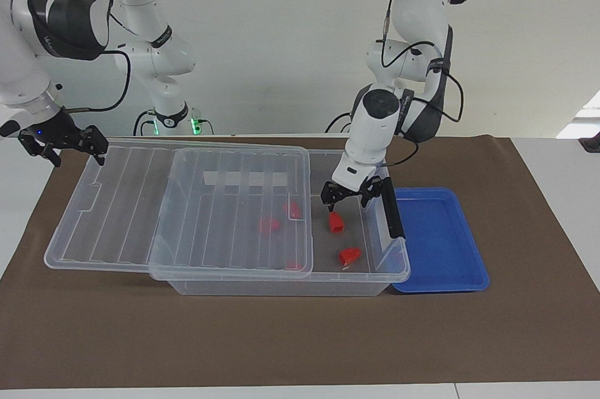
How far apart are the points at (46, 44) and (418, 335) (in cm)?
95.9
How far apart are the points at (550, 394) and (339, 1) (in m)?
1.50
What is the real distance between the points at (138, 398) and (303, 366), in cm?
37.2
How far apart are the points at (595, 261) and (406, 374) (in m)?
0.68
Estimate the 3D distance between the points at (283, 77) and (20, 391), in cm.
156.7
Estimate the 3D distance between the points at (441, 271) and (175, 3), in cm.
144.0
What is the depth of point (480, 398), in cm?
77.7
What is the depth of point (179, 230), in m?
0.81
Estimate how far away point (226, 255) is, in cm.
77.7
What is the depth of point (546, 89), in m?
1.90
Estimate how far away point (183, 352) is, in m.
0.82
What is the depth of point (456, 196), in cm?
108.5
